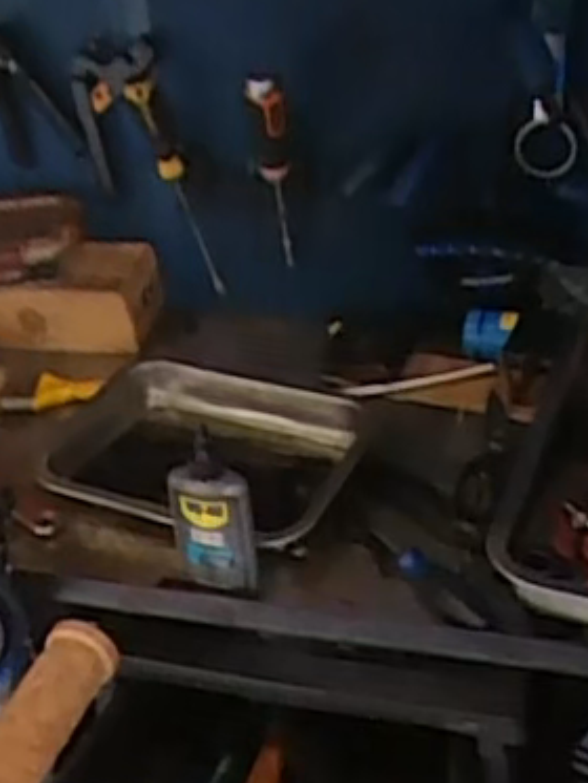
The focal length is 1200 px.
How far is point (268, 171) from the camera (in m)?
1.080
